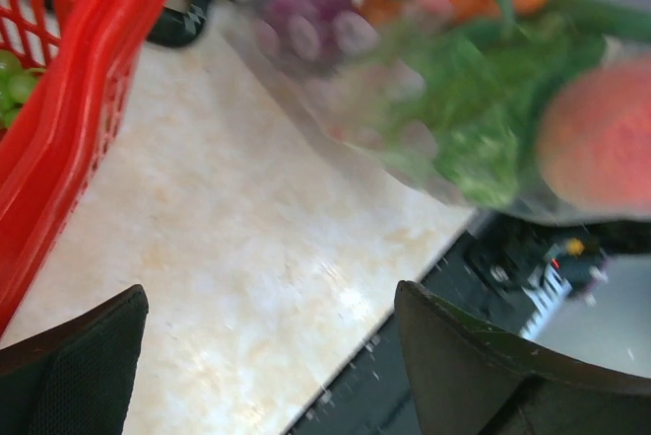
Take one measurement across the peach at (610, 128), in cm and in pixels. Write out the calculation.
Actual span ≈ 6.5 cm
Opposite edges: (610, 66), (610, 212)
Apparent span = 212 − 66 = 146 px
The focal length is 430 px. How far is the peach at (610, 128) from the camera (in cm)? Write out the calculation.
Distance = focal length × actual span ÷ apparent span = 430 × 6.5 ÷ 146 = 19.1 cm
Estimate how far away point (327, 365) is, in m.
0.36
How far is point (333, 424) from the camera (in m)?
0.36
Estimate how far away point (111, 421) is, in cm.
11.4
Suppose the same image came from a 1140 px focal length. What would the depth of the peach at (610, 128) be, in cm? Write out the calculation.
Distance = focal length × actual span ÷ apparent span = 1140 × 6.5 ÷ 146 = 50.8 cm
